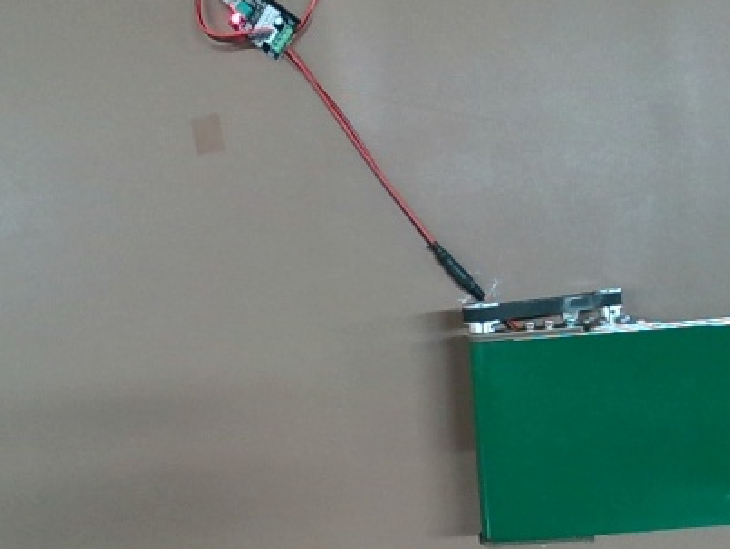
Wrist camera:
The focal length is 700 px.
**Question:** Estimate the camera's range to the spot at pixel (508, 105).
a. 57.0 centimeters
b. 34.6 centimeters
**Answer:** a

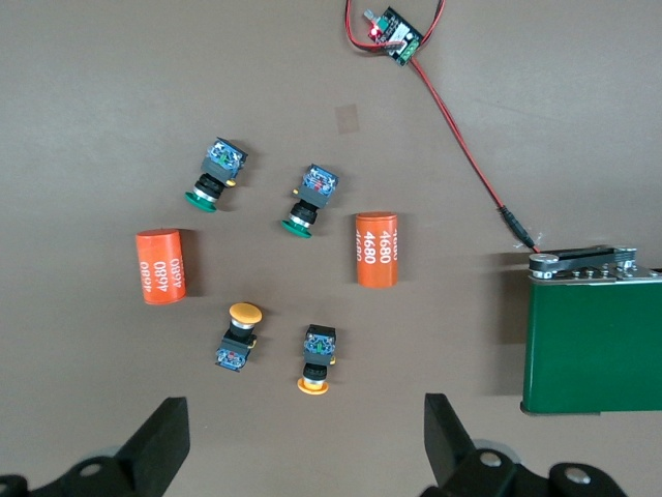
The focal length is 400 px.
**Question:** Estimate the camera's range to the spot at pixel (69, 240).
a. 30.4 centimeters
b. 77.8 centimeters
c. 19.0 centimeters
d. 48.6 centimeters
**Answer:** d

